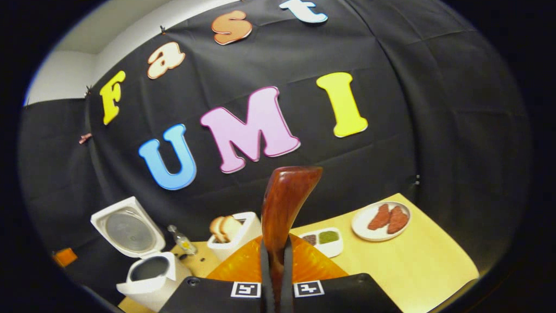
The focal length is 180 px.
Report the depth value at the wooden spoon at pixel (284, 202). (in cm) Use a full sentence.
From the viewpoint of this photo, the wooden spoon at pixel (284, 202) is 10.0 centimetres away.
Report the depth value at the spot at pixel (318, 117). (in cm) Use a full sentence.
From the viewpoint of this photo, the spot at pixel (318, 117) is 66.9 centimetres away.
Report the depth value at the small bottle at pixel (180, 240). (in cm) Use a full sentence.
From the viewpoint of this photo, the small bottle at pixel (180, 240) is 58.8 centimetres away.
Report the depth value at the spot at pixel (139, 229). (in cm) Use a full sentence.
From the viewpoint of this photo, the spot at pixel (139, 229) is 39.9 centimetres away.
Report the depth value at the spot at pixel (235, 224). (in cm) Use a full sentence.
From the viewpoint of this photo, the spot at pixel (235, 224) is 51.2 centimetres away.
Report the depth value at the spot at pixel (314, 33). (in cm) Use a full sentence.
From the viewpoint of this photo, the spot at pixel (314, 33) is 59.4 centimetres away.
